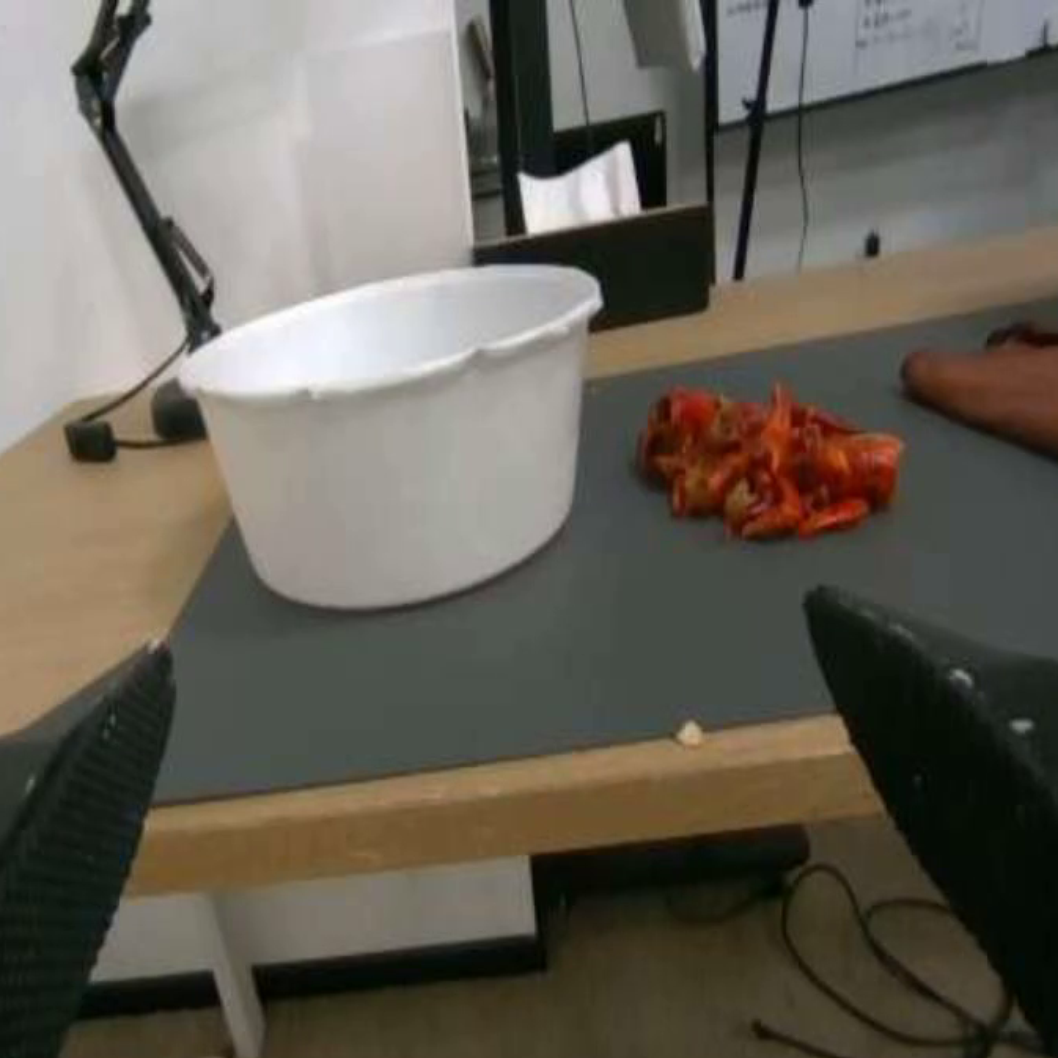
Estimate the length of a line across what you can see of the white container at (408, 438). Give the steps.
Actual span ≈ 18.6 cm
Edges: (228, 490), (580, 389)
Span in pixels = sqrt((580 - 228)^2 + (490 - 389)^2) = 366 px
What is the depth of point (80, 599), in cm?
47.3
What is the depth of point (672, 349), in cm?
68.1
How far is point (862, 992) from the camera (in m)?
1.084
